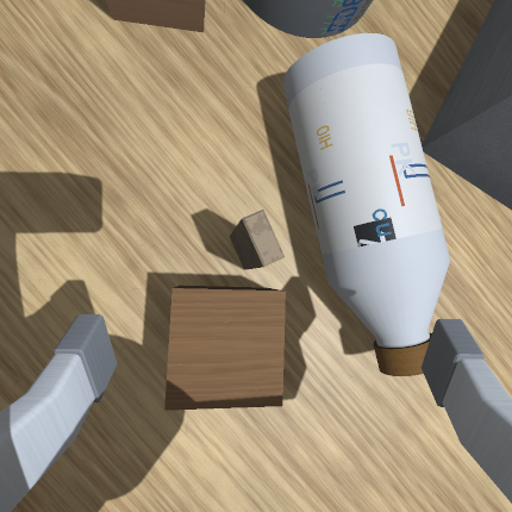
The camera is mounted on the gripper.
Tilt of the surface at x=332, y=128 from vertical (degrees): 46
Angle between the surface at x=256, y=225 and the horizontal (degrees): 0
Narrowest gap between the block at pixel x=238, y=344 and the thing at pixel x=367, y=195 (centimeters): 2.8
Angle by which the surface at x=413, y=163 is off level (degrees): 22
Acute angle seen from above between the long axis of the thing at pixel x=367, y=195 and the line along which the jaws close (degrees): 77
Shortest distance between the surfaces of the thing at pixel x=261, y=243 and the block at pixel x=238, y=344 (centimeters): 0.9
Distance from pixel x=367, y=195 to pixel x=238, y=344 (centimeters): 8.5
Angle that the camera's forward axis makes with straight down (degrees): 9
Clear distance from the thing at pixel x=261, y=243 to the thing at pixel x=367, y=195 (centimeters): 2.9
